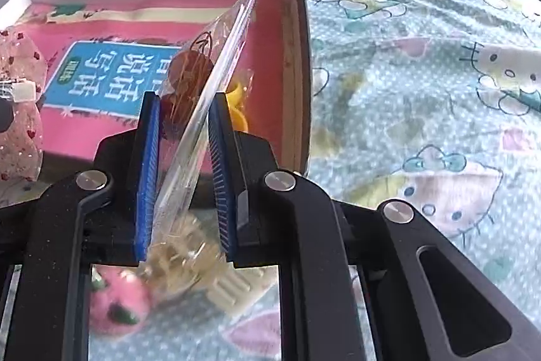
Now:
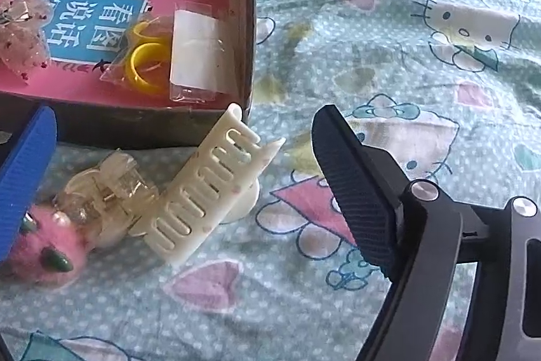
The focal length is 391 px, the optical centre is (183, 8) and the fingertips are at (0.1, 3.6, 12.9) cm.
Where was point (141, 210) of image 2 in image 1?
[205, 269]
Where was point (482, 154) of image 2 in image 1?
[523, 201]
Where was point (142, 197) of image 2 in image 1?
[207, 256]
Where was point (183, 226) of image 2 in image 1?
[243, 284]
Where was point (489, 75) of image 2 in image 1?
[533, 118]
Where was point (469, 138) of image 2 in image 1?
[511, 185]
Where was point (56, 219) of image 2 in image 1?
[123, 277]
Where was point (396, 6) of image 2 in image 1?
[445, 51]
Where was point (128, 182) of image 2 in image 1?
[193, 242]
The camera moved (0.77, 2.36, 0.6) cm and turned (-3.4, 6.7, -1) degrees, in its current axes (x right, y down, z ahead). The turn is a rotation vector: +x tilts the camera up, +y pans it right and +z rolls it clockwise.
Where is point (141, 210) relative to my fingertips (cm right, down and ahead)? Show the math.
Same point in image 1: (205, 269)
Lens distortion: too large to triangulate
Depth ≈ 15.1 cm
Right of the camera ≈ -1.8 cm
Down from the camera ≈ 8.7 cm
From the fingertips = (right, down, depth) − fingertips = (-1.8, 8.7, 15.1) − (0.1, 3.6, 12.9) = (-1.9, 5.1, 2.2) cm
Between the fingers? no
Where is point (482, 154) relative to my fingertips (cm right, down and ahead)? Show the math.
Same point in image 1: (523, 201)
Lens distortion: too large to triangulate
Depth ≈ 16.4 cm
Right of the camera ≈ 17.2 cm
Down from the camera ≈ 8.4 cm
From the fingertips = (right, down, depth) − fingertips = (17.2, 8.4, 16.4) − (0.1, 3.6, 12.9) = (17.1, 4.8, 3.5) cm
Between the fingers? no
